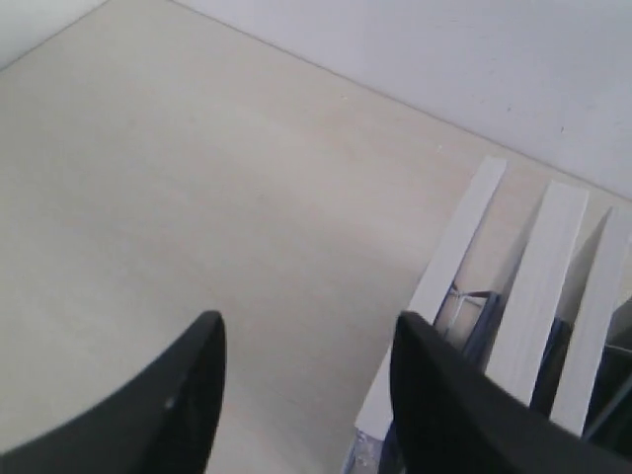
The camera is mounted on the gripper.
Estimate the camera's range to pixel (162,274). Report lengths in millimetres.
Approx. 437 millimetres.
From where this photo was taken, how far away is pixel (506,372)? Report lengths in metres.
Approx. 0.185 metres.
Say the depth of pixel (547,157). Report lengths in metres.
Approx. 0.515 metres.
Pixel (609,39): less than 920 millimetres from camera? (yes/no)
Yes.
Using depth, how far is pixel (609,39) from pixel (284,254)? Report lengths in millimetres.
Approx. 323 millimetres.
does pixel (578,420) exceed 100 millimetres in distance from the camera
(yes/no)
Yes.
